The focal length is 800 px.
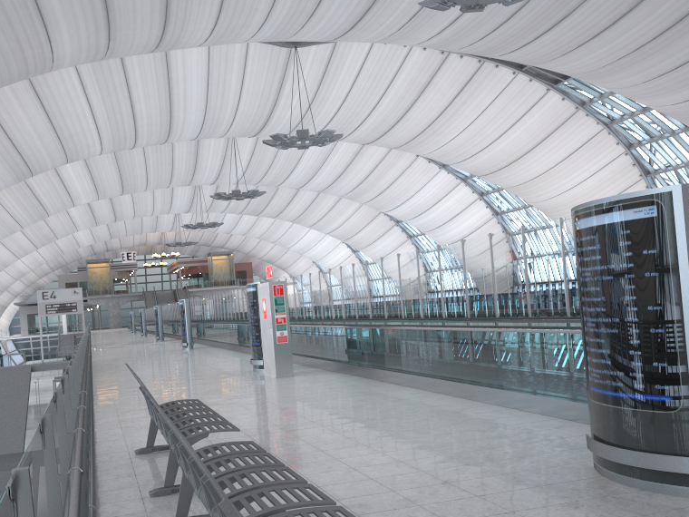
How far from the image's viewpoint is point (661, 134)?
151 feet

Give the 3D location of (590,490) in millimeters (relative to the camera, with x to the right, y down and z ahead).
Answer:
(1590, 1499, 5208)

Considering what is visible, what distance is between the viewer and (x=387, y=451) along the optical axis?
23.1 ft

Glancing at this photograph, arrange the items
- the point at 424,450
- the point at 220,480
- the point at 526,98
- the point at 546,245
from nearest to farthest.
the point at 220,480
the point at 424,450
the point at 546,245
the point at 526,98

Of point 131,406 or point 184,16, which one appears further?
point 184,16

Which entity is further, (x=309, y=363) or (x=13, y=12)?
(x=13, y=12)

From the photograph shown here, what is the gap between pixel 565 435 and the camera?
23.4ft

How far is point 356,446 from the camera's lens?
7368 mm

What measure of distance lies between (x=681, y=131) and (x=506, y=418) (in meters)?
40.5

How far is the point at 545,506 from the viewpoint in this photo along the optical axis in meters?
4.90

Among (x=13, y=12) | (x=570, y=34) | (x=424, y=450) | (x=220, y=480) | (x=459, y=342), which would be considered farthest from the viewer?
(x=570, y=34)

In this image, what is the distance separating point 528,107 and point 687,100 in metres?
11.8

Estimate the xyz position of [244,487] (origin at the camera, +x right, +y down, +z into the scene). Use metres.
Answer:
(-0.50, 1.15, 4.00)

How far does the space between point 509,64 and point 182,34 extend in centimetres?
2099

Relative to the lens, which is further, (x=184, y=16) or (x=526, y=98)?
(x=526, y=98)

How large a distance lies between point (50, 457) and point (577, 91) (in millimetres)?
46269

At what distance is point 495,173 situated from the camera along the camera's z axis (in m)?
52.9

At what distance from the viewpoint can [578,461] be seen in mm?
6082

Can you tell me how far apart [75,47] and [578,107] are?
29.5 metres

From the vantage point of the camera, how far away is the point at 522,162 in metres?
50.7

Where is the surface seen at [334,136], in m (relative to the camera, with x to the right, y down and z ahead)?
(-0.52, -5.96, 39.55)

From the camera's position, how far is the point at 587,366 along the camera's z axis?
5730mm

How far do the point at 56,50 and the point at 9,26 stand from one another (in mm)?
2766
